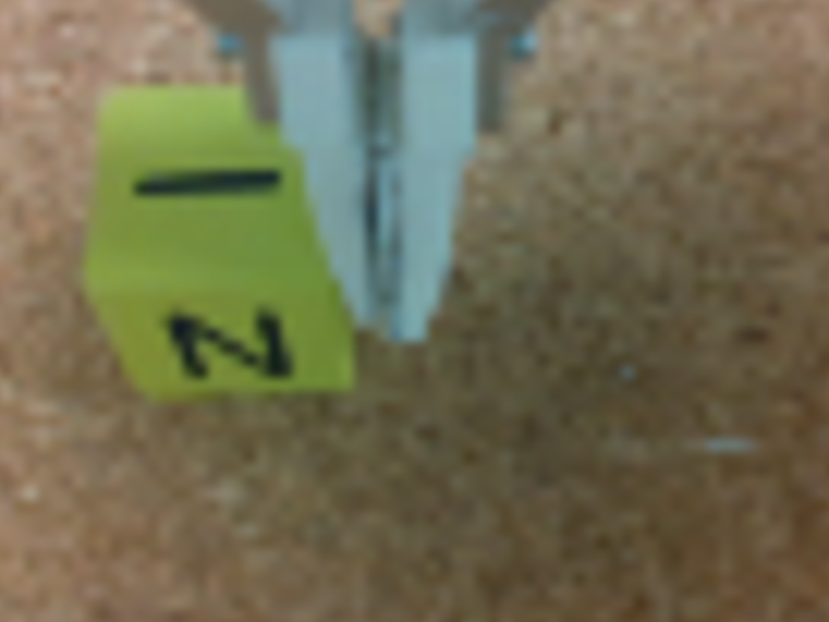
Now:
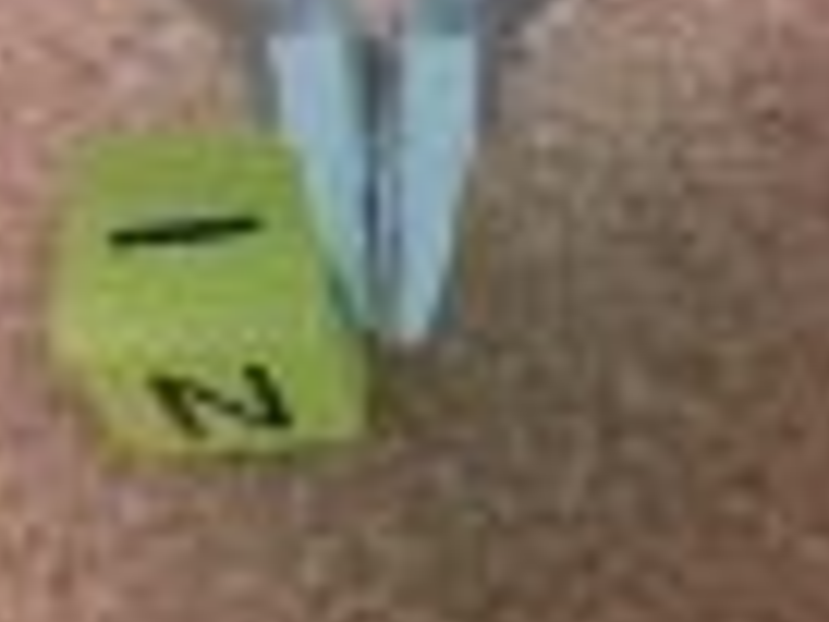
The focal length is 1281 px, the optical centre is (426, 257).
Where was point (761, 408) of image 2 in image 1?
[19, 293]
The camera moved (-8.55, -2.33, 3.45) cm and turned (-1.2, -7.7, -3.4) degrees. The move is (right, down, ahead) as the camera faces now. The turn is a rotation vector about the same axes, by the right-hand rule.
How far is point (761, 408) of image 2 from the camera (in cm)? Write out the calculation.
Same point in image 1: (19, 293)
Lens distortion: small
Corrected for the turn = (19, 293) rotated by (1.2, 7.7, 3.4) degrees = (201, 247)
Shift in x = 201 − 761 = -560 px
Pixels from centre = 201 − 426 = -225 px
Depth = (focal length × move right − pixels from centre × move ahead) ÷ shift = (1281 × (-8.55) − (-225) × 3.45) ÷ (-560) = (-10952.55 − (-776.25)) ÷ (-560) = -10176.3 ÷ (-560) = 18.2 cm
